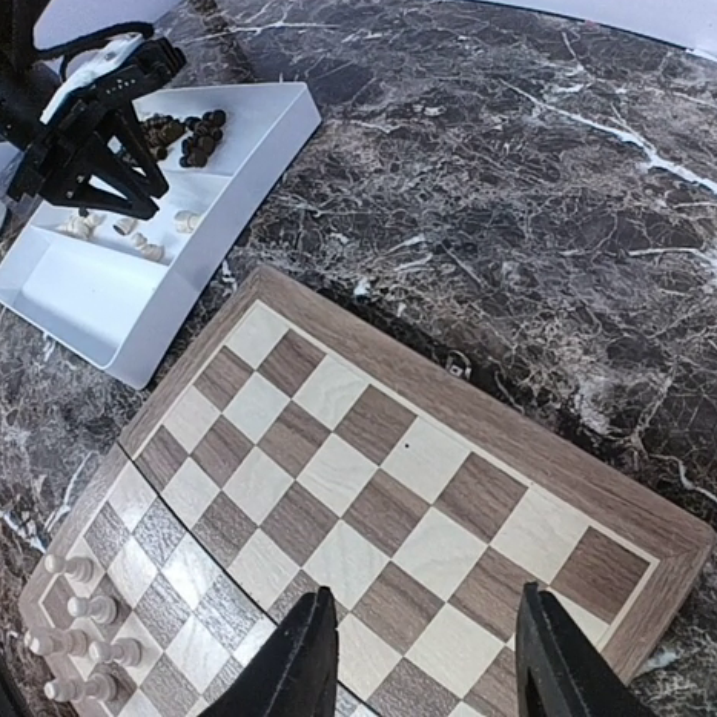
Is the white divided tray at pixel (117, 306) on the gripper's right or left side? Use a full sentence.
For alignment with the white divided tray at pixel (117, 306), the direction of travel is left.
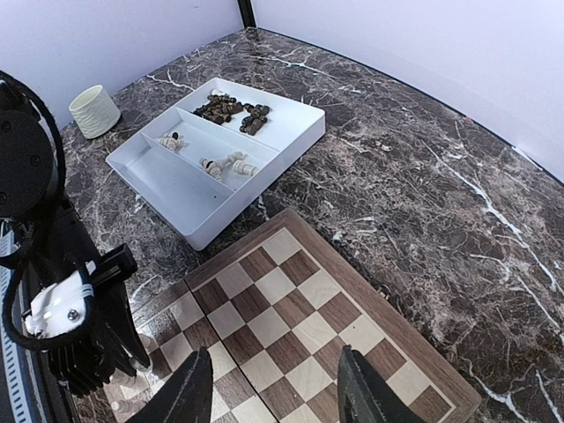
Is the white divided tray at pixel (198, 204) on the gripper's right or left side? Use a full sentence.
For alignment with the white divided tray at pixel (198, 204), the direction of travel is left.
